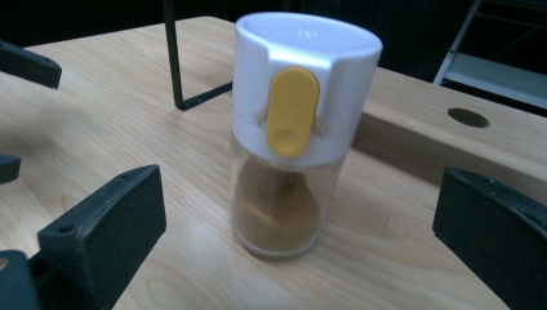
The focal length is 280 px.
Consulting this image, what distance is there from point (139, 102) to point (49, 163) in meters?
0.066

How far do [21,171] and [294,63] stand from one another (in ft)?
0.444

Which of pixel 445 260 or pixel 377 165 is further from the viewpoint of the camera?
pixel 377 165

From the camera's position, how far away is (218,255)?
0.104m

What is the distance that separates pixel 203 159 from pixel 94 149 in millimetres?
55

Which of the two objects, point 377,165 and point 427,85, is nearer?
point 377,165

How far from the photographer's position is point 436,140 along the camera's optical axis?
7.28 inches

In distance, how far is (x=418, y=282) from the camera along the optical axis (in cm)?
10.5

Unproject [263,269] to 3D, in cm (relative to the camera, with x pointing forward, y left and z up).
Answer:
(10.2, 0.3, -4.2)

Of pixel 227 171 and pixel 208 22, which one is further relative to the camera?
pixel 208 22

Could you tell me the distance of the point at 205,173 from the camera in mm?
137

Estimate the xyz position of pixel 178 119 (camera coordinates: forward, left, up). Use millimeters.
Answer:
(170, 57, 21)

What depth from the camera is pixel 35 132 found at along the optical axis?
146 millimetres

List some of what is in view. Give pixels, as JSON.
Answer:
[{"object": "small spice jar", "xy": [290, 136]}]

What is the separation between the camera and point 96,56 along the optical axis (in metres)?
0.230

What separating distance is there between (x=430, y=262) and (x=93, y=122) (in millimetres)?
183

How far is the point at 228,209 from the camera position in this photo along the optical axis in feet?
0.398

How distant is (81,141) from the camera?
14.4 cm
